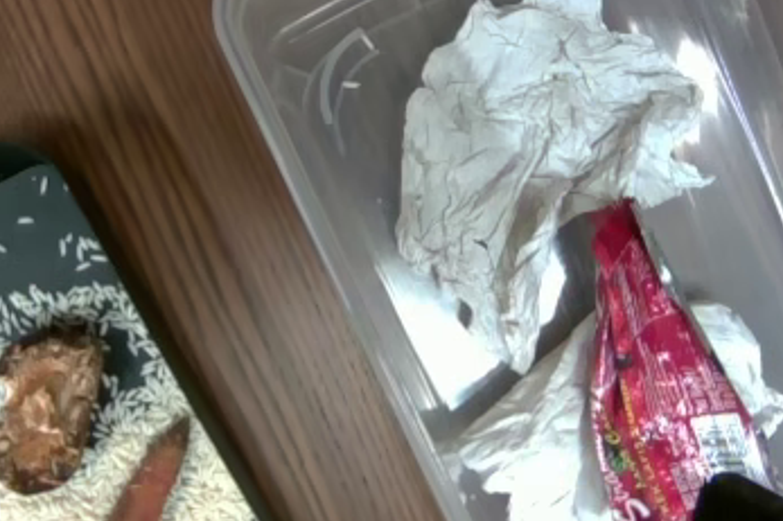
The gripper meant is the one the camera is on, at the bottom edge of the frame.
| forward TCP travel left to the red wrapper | 144 mm. |
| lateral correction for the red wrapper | Right by 121 mm. |
